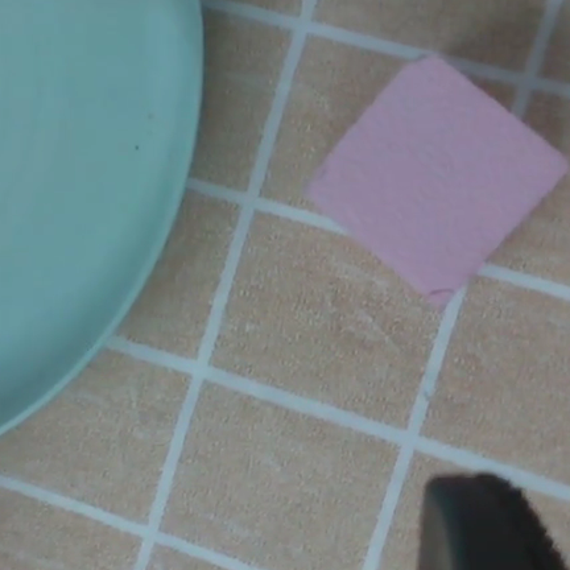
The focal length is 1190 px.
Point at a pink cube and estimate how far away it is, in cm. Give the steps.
Position in the image: (440, 172)
Opposite edges: (373, 252), (497, 103)
Apparent size = √((497 − 373)² + (252 − 103)²) = 194 px
Real size ≈ 3.5 cm
Distance = focal length × real size ÷ apparent size = 1190 × 3.5 ÷ 194 = 21.5 cm
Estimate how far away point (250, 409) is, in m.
0.266
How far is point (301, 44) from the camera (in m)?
0.260
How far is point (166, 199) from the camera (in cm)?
25.3
